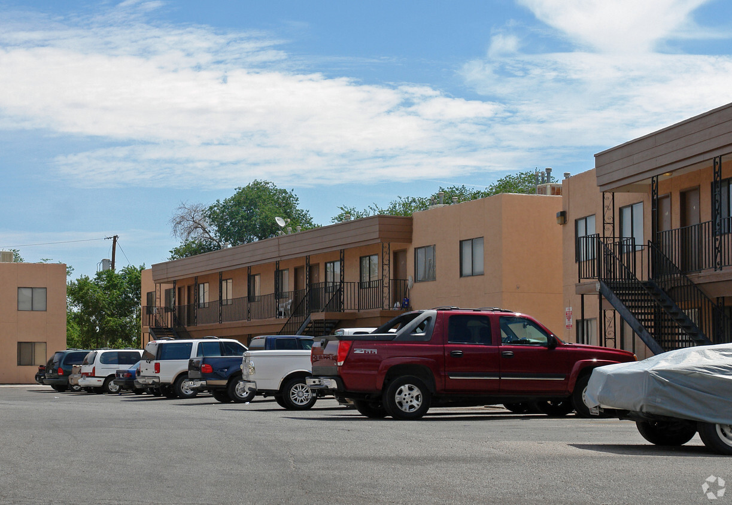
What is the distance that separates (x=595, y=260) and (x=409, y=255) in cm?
1015

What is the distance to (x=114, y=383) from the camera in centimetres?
3241

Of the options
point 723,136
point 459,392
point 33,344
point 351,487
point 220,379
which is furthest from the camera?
point 33,344

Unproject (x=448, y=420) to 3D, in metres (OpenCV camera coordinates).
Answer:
(1.43, 2.91, 16.80)

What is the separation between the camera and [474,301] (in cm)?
3142

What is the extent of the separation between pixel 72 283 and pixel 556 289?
5207 cm

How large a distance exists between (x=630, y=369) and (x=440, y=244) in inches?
861

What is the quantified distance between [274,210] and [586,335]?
52476 millimetres

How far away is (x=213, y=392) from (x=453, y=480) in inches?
658

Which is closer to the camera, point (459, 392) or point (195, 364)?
point (459, 392)

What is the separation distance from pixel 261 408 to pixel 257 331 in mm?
22241

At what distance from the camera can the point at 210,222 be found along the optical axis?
259 ft

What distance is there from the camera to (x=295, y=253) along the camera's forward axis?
3966 centimetres

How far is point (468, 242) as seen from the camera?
3195 cm

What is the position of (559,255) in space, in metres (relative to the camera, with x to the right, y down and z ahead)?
(6.20, 0.11, 31.23)

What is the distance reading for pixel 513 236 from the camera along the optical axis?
30.3 metres

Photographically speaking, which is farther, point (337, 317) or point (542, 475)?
point (337, 317)

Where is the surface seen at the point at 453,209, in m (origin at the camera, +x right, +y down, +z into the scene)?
(2.93, -1.46, 32.66)

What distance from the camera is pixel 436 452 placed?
1098cm

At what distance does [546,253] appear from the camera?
30.9 meters

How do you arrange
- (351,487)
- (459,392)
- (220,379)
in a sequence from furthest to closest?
(220,379)
(459,392)
(351,487)

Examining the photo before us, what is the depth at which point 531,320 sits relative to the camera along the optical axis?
1744cm

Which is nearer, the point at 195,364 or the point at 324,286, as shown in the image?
the point at 195,364
